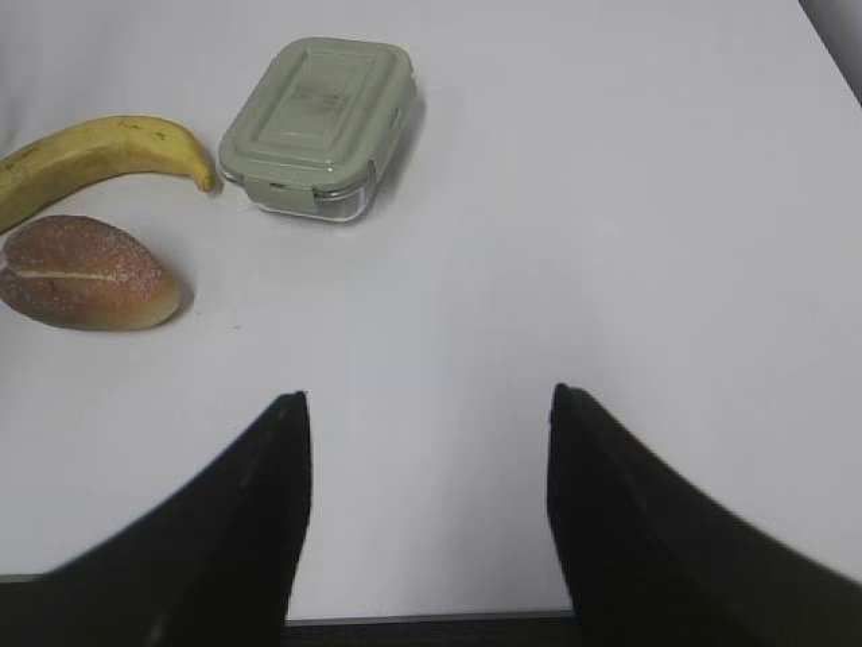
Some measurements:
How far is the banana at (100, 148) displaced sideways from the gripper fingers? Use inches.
Left: 8.7 inches.

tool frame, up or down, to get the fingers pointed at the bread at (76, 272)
Down.

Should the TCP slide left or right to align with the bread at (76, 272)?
Left.

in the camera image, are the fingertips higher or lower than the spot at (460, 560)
Higher.

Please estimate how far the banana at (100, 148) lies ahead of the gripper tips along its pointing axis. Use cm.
37.3 centimeters.

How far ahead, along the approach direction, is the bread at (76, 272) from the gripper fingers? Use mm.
249 millimeters.

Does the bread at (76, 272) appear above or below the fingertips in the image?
Above.

